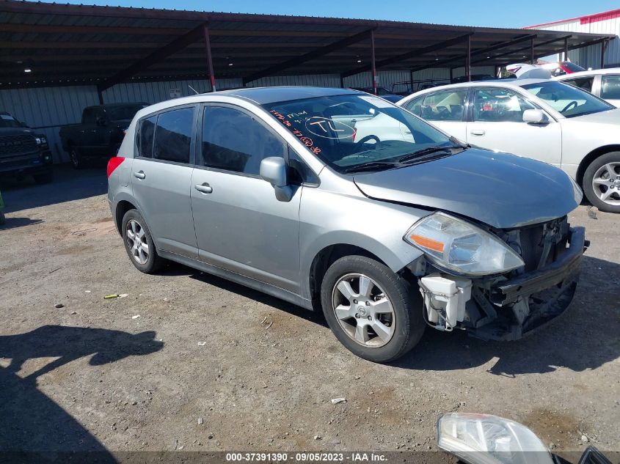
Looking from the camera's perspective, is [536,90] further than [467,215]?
Yes

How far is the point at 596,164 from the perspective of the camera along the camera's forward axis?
646 centimetres

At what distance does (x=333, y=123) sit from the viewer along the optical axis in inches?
161

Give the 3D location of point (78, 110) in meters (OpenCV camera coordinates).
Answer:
(-9.54, -5.03, 22.00)

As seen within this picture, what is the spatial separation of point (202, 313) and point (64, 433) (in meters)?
1.66

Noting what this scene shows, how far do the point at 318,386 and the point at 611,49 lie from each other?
42805 mm

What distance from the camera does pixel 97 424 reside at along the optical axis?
3.16 m

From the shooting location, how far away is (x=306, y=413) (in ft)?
10.3

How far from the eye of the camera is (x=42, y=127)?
20.8 metres

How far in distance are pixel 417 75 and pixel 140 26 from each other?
84.8 ft

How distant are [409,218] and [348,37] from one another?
18.4m

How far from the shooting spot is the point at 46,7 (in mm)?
11695

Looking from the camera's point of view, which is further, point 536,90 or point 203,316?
point 536,90

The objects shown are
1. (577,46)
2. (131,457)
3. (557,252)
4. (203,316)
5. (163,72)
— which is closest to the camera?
(131,457)

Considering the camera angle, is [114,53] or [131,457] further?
[114,53]

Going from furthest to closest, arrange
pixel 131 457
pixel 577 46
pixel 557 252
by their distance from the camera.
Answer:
pixel 577 46
pixel 557 252
pixel 131 457

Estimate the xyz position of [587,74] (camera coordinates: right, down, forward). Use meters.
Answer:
(4.77, -2.71, 9.17)

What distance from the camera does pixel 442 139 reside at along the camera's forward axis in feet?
14.8

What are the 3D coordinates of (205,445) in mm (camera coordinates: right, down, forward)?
(-568, 1165, 2908)

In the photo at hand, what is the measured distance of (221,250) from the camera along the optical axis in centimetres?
443

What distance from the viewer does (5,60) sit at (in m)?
16.0

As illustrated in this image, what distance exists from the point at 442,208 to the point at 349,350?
1.20 meters

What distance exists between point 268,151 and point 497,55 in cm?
3345
